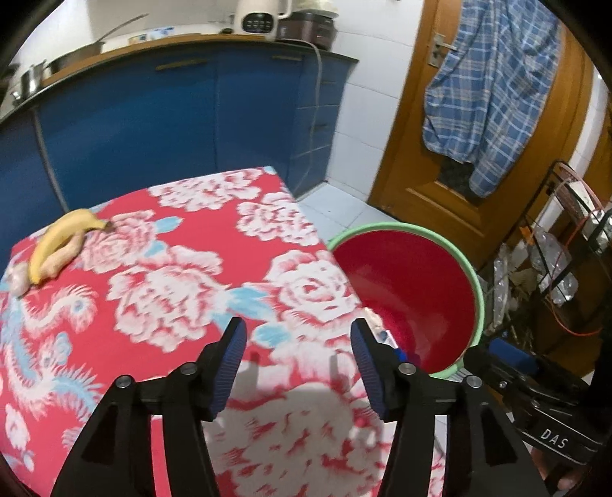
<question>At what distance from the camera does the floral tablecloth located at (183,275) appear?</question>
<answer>approximately 0.220 meters</answer>
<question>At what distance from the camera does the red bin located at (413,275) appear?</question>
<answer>approximately 0.383 meters</answer>
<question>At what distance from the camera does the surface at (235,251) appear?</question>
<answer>approximately 0.251 meters</answer>
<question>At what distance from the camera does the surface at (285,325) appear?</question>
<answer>approximately 0.202 meters</answer>
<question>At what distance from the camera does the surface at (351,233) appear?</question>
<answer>approximately 0.332 meters</answer>
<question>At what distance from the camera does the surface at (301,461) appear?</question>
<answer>approximately 0.127 meters</answer>
